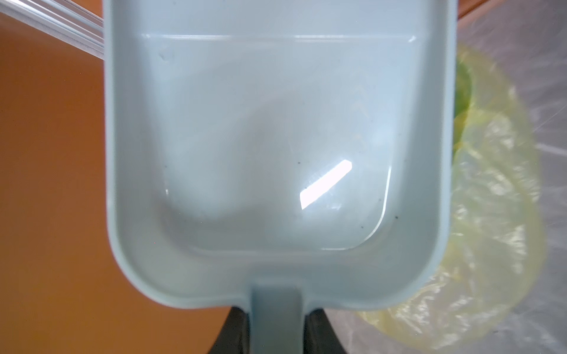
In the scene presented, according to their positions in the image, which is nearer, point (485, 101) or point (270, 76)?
point (270, 76)

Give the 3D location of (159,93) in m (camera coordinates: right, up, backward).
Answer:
(-0.050, 0.032, -0.085)

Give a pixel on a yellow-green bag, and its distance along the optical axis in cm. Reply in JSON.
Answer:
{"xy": [490, 214], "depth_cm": 13.7}

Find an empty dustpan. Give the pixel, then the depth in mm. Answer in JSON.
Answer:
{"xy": [276, 138], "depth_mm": 92}

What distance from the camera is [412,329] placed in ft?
0.527

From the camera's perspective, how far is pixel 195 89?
0.282 feet

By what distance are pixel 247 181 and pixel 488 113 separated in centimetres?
18.8

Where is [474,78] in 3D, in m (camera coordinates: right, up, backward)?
(0.154, 0.069, -0.154)

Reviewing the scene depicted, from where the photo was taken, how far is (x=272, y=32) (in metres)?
0.082

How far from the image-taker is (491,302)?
5.42 inches

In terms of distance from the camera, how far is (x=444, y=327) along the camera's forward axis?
0.150 meters

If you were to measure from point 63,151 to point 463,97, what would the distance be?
0.491 metres

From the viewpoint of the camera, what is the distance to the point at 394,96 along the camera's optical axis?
0.088 m

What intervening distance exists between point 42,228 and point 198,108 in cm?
35.1

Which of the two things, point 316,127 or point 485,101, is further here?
point 485,101

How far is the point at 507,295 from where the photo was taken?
135 millimetres

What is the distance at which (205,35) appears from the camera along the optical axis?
0.267 ft

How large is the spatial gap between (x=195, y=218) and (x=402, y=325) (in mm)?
187
